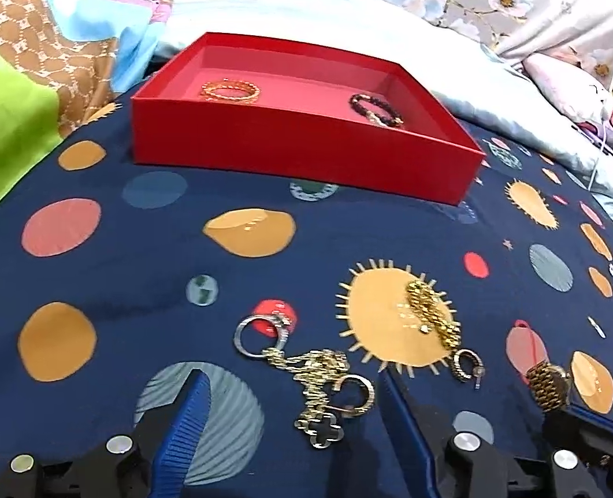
Q1. Find the distance between point (464, 88) and the camera. Answer in a sentence.
A1. Measured from the camera, point (464, 88) is 49.0 centimeters away.

Q2. Which of point (479, 374) and point (486, 64) is at the greater distance from the camera? Answer in a sentence.
A2. Ranking point (479, 374) and point (486, 64) by depth, the farther comes out as point (486, 64).

Q3. I need to know: is point (347, 90) over 30 centimeters from the camera?
A3. yes

Q4. Please estimate how far point (347, 90) lies from point (160, 346). Answer in a sentence.
A4. The distance from point (347, 90) to point (160, 346) is 37.2 centimeters.

Q5. hey which is further back, point (489, 327) or point (160, 346)
Answer in a sentence.
A5. When point (489, 327) and point (160, 346) are compared by camera distance, the farther is point (489, 327).

Q6. how far is it point (479, 374) to point (464, 88)
Answer in a sentence.
A6. In the real scene, point (479, 374) and point (464, 88) are separated by 49.4 centimeters, point to point.

